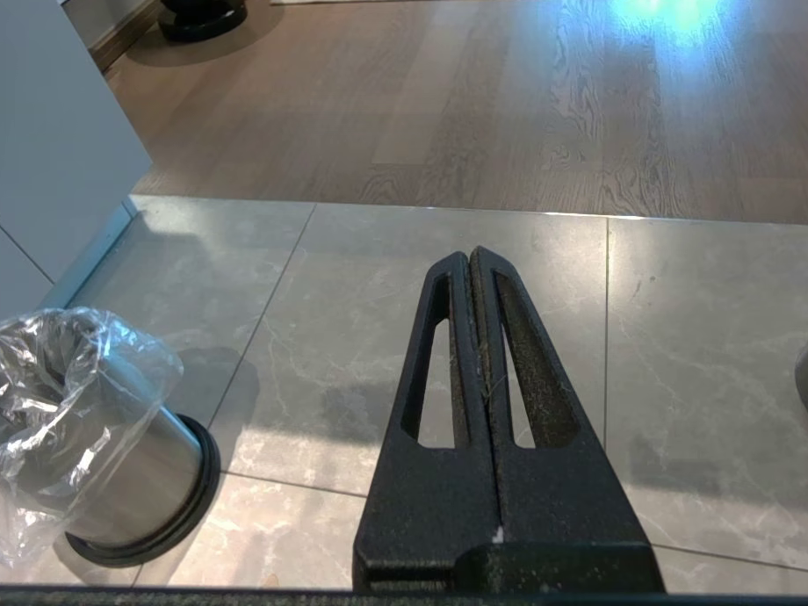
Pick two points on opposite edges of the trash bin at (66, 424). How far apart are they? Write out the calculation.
Physical size ≈ 24.6 cm
Edges: (66, 310), (66, 534)
Size in the image = 534 - 310 = 224 px
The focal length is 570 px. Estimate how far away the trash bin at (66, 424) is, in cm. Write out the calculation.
Distance = focal length × physical size / size in the image = 570 × 24.6 / 224 = 62.6 cm
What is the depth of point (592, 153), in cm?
120.4
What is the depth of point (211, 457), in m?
0.832
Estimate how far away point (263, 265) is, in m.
1.100
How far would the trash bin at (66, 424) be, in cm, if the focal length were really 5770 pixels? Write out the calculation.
Distance = focal length × physical size / size in the image = 5770 × 24.6 / 224 = 633.7 cm
